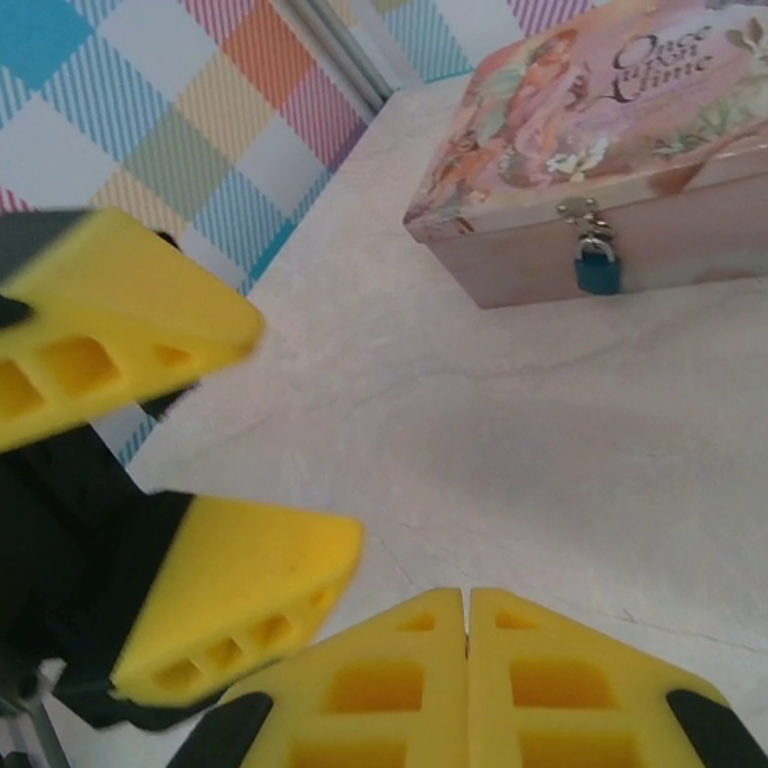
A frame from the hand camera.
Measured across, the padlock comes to 1.0 inches.
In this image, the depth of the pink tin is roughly 11.8 inches.
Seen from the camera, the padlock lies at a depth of 13.6 inches.
